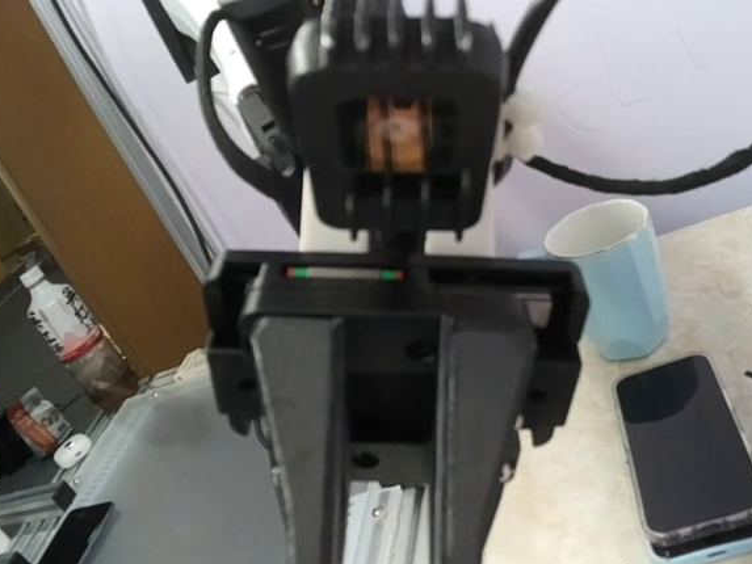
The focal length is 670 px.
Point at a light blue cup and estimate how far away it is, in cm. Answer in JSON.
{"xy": [629, 301], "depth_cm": 48.1}
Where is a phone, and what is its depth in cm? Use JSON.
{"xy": [698, 484], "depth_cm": 36.3}
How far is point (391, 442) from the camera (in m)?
0.184
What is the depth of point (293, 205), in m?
0.276
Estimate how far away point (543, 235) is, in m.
0.728
